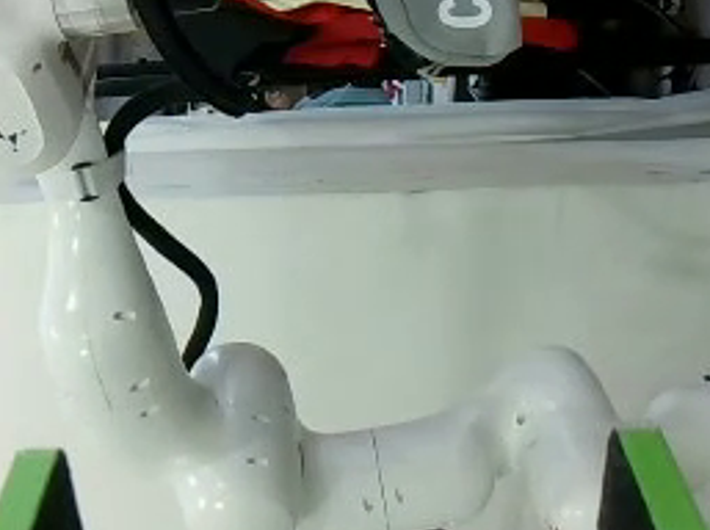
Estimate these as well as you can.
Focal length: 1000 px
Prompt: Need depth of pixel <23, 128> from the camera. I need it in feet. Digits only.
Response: 2.1

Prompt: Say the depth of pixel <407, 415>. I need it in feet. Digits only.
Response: 7.0

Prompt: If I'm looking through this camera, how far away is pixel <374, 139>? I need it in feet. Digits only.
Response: 7.2

